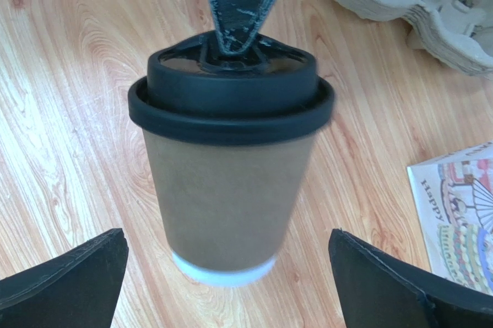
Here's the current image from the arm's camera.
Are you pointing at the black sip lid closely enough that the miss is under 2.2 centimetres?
no
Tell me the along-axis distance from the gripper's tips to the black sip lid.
About 2.2 centimetres along the axis.
